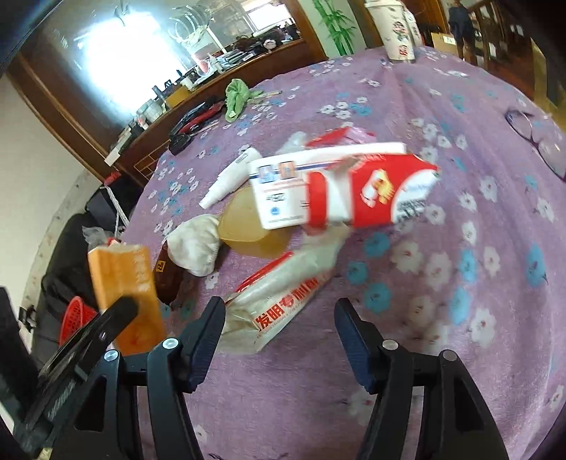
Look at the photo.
At what distance from the camera does the surface at (304, 385) appear? Round it.
Estimated at 0.13 metres.
What's farther from the viewpoint: the surface at (336, 193) or the surface at (190, 142)?
That's the surface at (190, 142).
So which is further, the surface at (163, 290) or the surface at (387, 203)?
The surface at (163, 290) is deeper.
